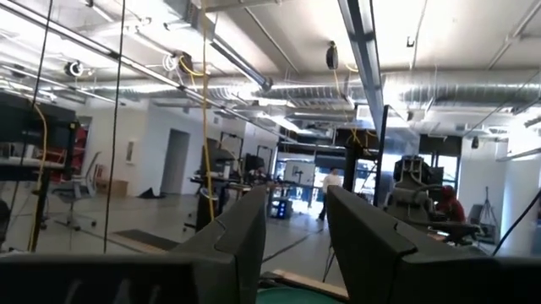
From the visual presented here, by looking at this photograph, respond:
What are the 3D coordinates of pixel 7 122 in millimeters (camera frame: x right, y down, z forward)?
(-2120, -257, 2163)

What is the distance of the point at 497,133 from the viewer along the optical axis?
4.556 m

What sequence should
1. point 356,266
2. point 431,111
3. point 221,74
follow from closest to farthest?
point 356,266 < point 431,111 < point 221,74

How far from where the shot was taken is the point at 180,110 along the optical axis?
6238 mm

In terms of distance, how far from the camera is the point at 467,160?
479.9 centimetres

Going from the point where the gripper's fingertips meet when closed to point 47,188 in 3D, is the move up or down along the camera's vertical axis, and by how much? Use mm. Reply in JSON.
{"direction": "down", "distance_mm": 313}

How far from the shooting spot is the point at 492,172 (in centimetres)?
467.0

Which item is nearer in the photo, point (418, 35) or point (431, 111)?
point (418, 35)

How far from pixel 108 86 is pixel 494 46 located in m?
5.886

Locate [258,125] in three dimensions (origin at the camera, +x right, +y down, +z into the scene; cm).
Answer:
(-29.7, -60.3, 558.6)

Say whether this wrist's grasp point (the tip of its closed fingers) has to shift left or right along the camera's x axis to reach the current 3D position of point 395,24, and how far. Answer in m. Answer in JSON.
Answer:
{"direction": "right", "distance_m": 1.271}

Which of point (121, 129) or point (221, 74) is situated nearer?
point (221, 74)

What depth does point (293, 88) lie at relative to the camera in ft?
14.126

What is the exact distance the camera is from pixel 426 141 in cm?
494.7

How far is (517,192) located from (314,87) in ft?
12.057

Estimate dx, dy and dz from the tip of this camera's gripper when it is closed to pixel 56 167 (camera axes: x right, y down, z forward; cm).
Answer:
(-204.2, 9.9, 242.9)

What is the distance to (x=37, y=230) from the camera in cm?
274.4

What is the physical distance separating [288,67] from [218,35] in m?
1.144

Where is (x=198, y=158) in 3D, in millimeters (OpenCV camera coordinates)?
(-1683, 75, 6182)

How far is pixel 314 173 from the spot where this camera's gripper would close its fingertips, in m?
5.372

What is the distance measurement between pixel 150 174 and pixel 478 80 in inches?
234.88

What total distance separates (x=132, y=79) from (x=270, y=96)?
2.677 m

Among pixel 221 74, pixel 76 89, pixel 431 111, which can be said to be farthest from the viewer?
pixel 76 89

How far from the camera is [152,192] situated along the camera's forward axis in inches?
232.30

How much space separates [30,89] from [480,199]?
7.835 metres

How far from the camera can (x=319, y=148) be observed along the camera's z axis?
541.2 cm
